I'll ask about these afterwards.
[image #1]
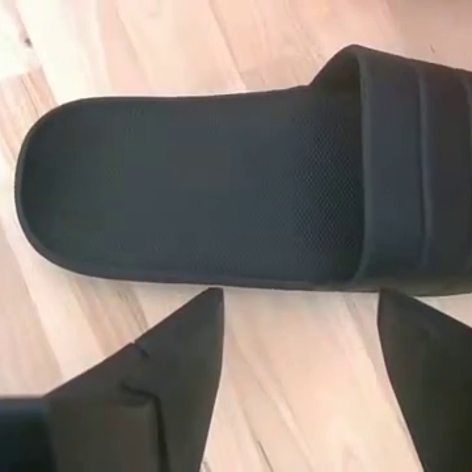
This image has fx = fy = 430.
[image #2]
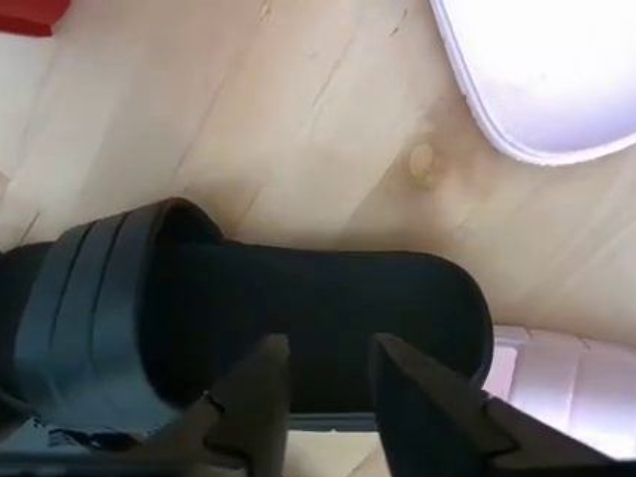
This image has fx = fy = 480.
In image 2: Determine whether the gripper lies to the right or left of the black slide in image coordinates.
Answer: right
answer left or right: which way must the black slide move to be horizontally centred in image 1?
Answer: left
